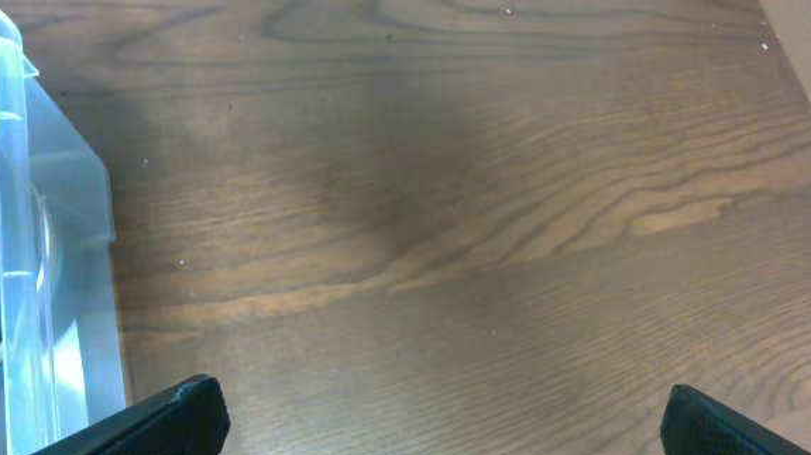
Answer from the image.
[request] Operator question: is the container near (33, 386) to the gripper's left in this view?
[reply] yes
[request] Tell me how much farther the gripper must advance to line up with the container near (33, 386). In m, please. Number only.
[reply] 0.077
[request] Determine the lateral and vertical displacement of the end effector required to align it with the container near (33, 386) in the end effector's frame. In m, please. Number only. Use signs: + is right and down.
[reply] -0.171, 0.060
